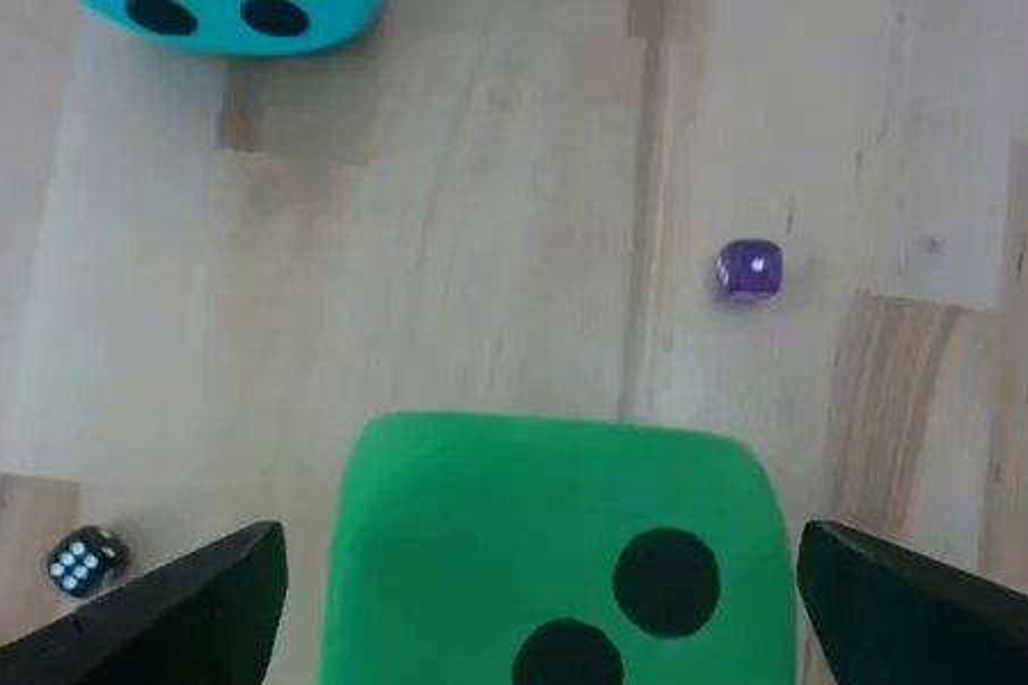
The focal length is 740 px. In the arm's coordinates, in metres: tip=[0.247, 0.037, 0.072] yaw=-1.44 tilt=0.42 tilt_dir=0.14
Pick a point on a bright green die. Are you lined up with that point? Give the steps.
Bright green die: pixel (557, 619)
Going straight down, the gripper lands at: (546, 545)
Offset right in the image ≈ 0.002 m
Offset up in the image ≈ -0.011 m
Image right, in the arm's axes = (cos(yaw), sin(yaw)) = (cos(-1.44), sin(-1.44)) = (0.130, -0.991)
Image up, in the arm's axes = (-sin(yaw), cos(yaw)) = (0.991, 0.130)
Move = offset right × image right + offset up × image up = 0.002 × (0.130, -0.991) + (-0.011) × (0.991, 0.130) = (-0.011, -0.003) m
Target = tip + move = (0.247, 0.037) + (-0.011, -0.003) = (0.236, 0.034) m
Length of the move = √((-0.011)² + (-0.003)²) = 0.011 m
Lined up (within 0.02 m)? 0.011 < 0.02, so yes
